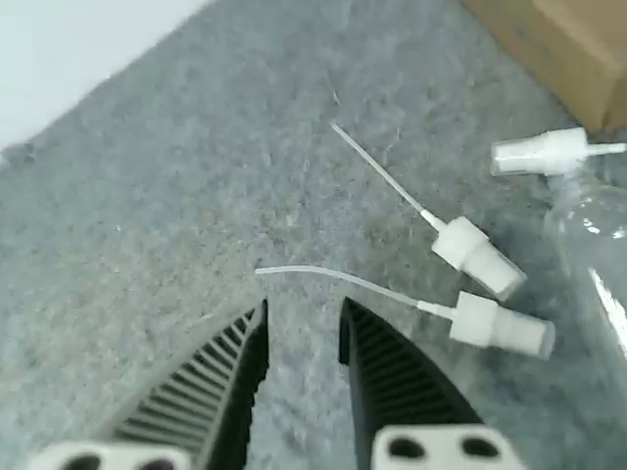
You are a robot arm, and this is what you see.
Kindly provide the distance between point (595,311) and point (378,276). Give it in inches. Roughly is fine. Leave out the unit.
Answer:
4
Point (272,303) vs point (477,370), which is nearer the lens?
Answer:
point (477,370)
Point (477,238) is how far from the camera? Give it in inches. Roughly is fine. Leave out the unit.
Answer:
9
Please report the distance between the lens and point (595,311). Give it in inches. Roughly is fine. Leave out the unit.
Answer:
8
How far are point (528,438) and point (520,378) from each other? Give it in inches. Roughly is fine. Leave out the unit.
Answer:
1
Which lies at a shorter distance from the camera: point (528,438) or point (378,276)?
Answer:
point (528,438)
